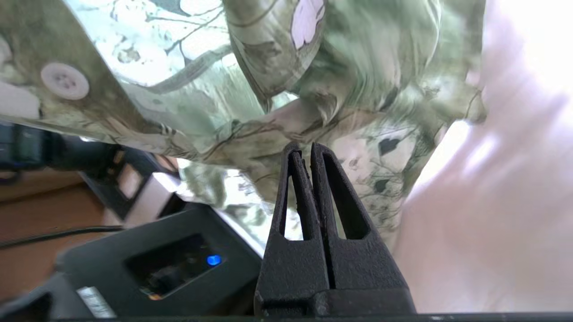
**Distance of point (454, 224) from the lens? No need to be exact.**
30 centimetres

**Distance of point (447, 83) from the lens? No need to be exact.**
28 centimetres

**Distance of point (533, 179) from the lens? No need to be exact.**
26 centimetres

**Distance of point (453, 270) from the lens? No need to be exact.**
31 centimetres

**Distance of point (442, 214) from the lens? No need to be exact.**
30 centimetres

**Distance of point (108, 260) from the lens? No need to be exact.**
31 centimetres

